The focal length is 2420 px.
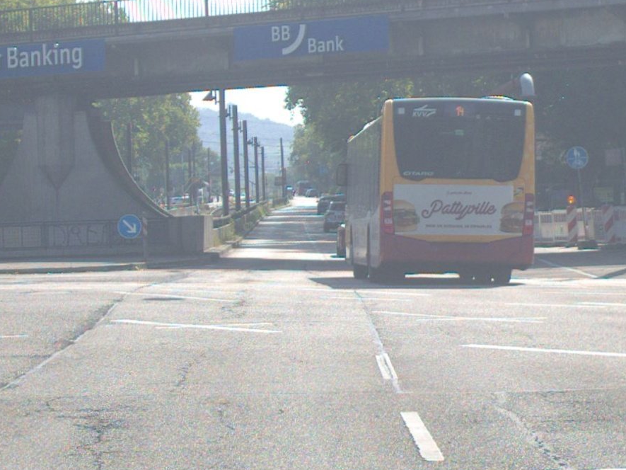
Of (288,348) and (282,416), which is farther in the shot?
(288,348)

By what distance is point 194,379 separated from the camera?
66.2ft

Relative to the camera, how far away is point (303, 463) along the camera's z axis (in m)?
13.9

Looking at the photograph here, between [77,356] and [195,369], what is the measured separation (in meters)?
1.98

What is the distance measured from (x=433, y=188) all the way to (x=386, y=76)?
117 feet

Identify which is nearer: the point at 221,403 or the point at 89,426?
the point at 89,426

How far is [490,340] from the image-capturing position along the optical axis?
24647mm

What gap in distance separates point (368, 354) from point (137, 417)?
6.12 meters

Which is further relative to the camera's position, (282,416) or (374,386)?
(374,386)

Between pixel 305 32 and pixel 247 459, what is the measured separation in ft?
168

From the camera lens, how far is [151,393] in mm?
18992

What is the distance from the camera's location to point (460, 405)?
17704mm

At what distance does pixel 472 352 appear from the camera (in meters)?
23.0

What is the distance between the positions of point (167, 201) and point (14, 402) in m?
57.2

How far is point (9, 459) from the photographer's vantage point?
14489mm

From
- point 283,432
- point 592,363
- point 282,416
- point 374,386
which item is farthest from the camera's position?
point 592,363

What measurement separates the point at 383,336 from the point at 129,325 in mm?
3454

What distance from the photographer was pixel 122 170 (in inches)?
2800

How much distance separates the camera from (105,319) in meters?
28.2

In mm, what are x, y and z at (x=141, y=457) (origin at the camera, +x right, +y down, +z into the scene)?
(-1026, 1320, 14472)

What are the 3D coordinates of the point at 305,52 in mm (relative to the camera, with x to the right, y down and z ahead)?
(-199, -4863, 64921)

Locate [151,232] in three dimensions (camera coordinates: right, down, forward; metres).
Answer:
(-4.08, -0.06, 61.25)

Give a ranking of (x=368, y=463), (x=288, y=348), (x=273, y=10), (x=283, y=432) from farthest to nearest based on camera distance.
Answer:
(x=273, y=10)
(x=288, y=348)
(x=283, y=432)
(x=368, y=463)
